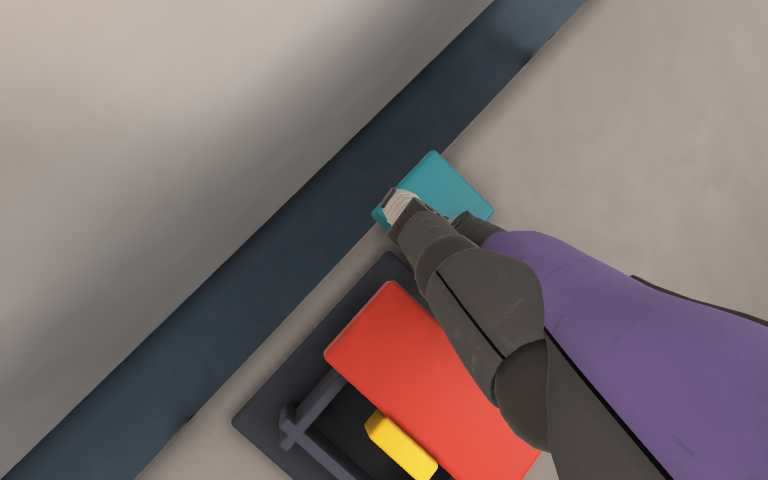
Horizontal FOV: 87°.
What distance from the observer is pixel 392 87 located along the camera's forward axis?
0.904m

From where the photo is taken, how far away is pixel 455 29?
981mm

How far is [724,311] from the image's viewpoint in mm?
67

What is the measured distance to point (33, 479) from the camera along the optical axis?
796mm

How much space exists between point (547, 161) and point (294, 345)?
0.680 ft

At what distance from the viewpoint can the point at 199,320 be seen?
0.889m

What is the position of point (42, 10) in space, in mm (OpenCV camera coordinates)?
(-138, -93, 165)

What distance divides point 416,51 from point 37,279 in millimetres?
722

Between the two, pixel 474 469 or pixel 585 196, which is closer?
pixel 474 469

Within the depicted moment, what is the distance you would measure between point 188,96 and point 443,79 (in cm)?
89.3

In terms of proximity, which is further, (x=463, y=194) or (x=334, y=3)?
(x=334, y=3)

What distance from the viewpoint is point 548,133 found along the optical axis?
286mm

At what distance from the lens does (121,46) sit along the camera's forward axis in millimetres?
211

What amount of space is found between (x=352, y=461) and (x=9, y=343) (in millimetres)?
353

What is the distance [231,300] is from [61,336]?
450 mm

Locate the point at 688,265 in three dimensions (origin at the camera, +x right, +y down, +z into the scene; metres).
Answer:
(0.223, 0.019, 0.298)

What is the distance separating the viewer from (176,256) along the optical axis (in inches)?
22.67

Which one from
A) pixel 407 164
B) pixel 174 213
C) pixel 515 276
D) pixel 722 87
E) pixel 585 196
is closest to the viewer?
pixel 515 276

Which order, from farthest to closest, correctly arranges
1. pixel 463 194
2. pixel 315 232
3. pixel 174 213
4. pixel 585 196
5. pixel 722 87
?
1. pixel 315 232
2. pixel 174 213
3. pixel 722 87
4. pixel 585 196
5. pixel 463 194

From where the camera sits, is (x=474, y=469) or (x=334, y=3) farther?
(x=334, y=3)

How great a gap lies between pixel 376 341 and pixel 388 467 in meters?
0.089

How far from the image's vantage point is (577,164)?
288mm

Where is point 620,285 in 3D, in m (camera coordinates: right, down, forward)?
(0.046, 0.009, 0.079)
